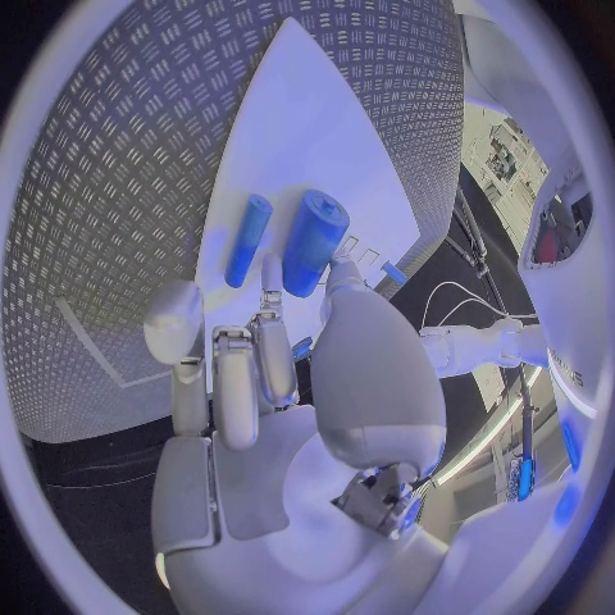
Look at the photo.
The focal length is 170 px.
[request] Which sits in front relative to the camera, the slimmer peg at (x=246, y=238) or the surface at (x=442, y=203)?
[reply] The slimmer peg at (x=246, y=238).
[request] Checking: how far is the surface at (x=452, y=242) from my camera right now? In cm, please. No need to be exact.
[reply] 54 centimetres.
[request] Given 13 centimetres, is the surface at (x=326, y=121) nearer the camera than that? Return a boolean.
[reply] True
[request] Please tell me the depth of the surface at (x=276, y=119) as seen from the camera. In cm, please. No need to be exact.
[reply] 6 centimetres.
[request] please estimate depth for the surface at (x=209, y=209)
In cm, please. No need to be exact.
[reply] 8 centimetres.
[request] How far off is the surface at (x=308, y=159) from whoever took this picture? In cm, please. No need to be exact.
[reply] 9 centimetres.
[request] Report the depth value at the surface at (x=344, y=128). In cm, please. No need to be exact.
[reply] 8 centimetres.
